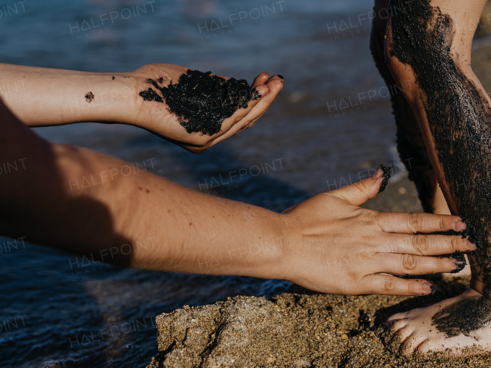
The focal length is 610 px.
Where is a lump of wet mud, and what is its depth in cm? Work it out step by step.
Position in the image: (202, 99)
Endpoints: (139, 94), (256, 98)
Size in the image = √((256 − 139)² + (98 − 94)²) = 117 px
True size ≈ 12.5 cm
Distance = focal length × true size / size in the image = 610 × 12.5 / 117 = 65.2 cm
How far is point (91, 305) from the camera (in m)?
0.720
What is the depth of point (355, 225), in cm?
61.3
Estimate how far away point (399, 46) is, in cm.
59.2
